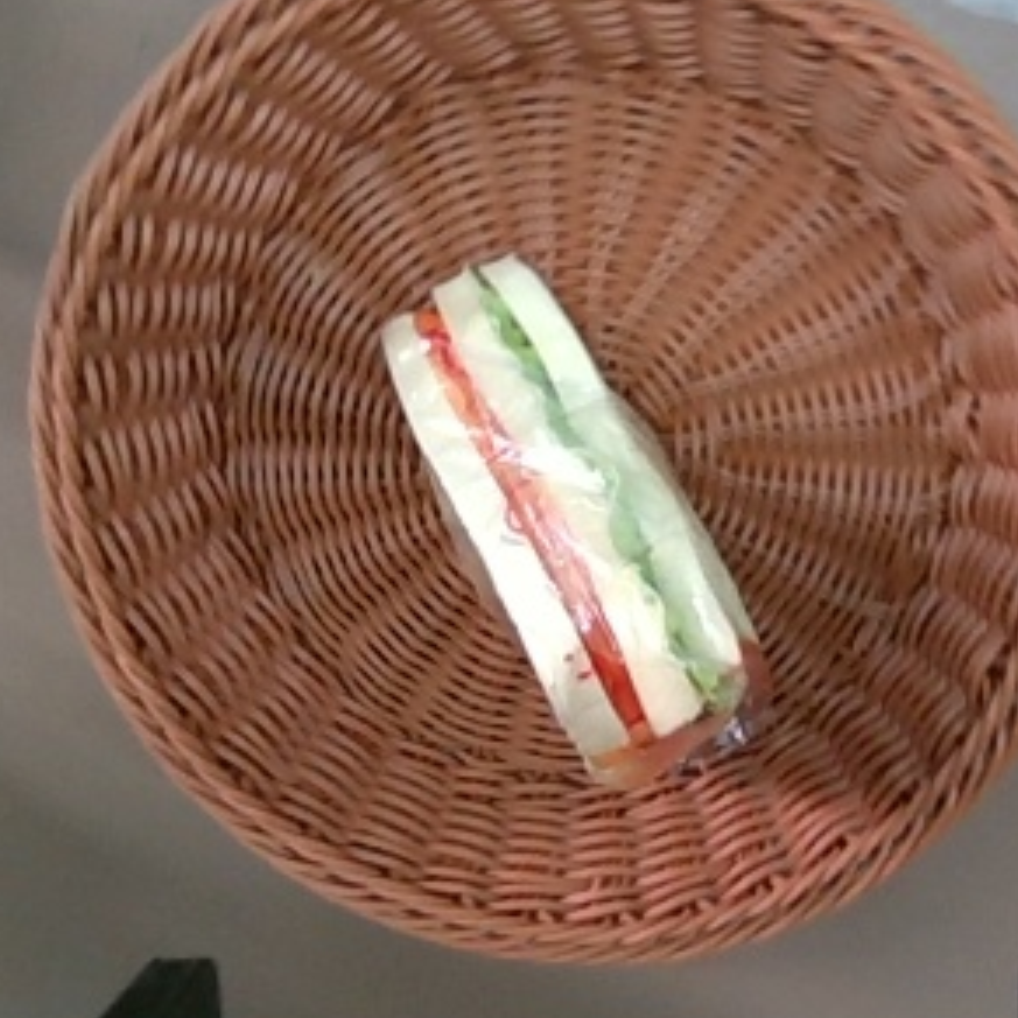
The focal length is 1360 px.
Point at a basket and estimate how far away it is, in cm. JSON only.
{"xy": [250, 669], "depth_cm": 41.1}
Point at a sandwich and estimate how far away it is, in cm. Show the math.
Location: (575, 522)
Edge pixels: (481, 570), (663, 473)
Size in the image = √((663 − 481)² + (570 − 473)²) = 206 px
True size ≈ 5.1 cm
Depth = focal length × true size / size in the image = 1360 × 5.1 / 206 = 33.7 cm
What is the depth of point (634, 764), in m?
0.312
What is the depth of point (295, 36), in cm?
35.5
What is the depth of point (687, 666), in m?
0.310
